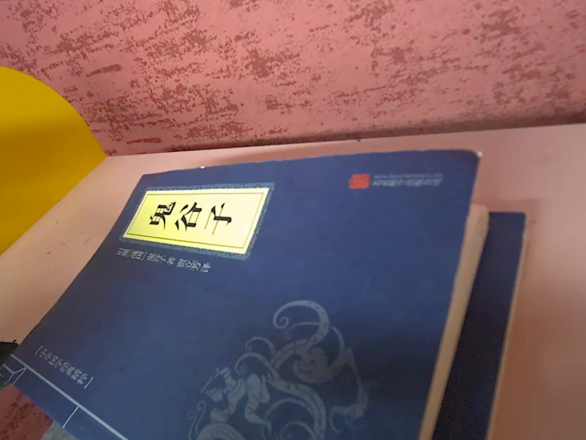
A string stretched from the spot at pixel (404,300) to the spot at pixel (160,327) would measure 9.5 cm.
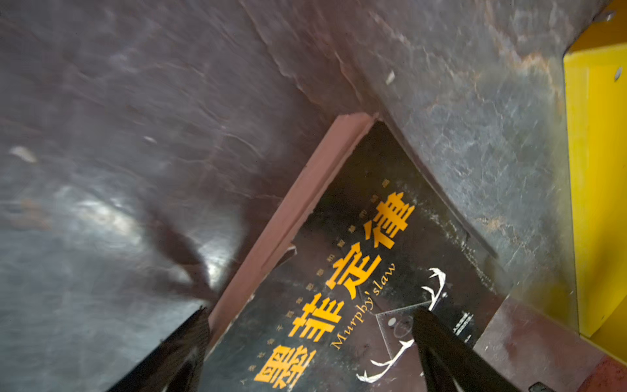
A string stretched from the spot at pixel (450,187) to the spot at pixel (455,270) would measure 5.2 cm.
